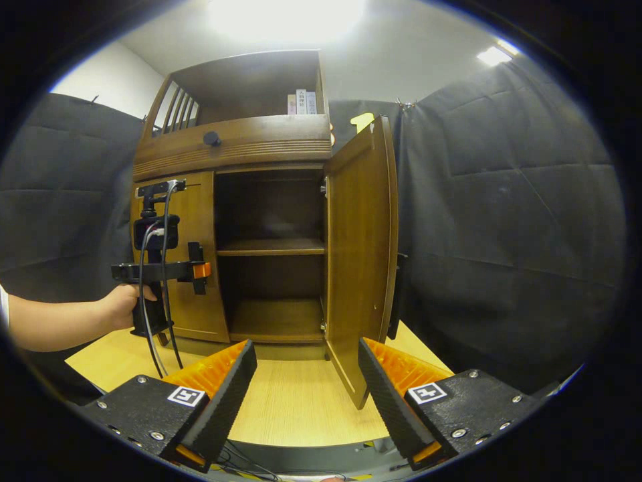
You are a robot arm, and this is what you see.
is the camera less than 700 mm away from the light wooden table seen at 305,402
Answer in JSON.
=> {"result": true}
Is the spot at 196,218 further back in the scene than the shelf seen at 271,247? Answer in JSON.
=> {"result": false}
From this vantage point, how far off is the spot at 402,112? In millimeters, please. Answer in JSON.
=> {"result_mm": 1063}
